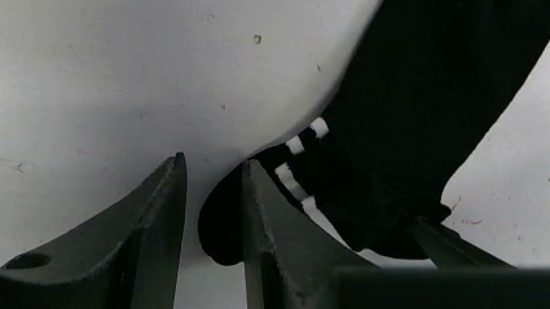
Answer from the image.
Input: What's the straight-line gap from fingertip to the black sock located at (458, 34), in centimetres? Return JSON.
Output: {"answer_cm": 10.3}
